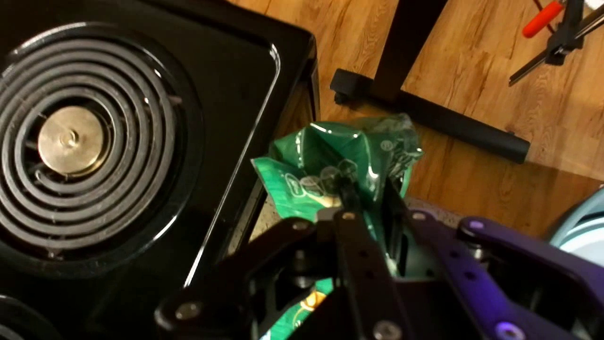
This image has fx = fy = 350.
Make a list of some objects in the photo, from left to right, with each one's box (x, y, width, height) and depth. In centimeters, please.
black electric stove: [0, 0, 318, 340], 30.4 cm
black metal stand: [330, 0, 200, 163], 66.0 cm

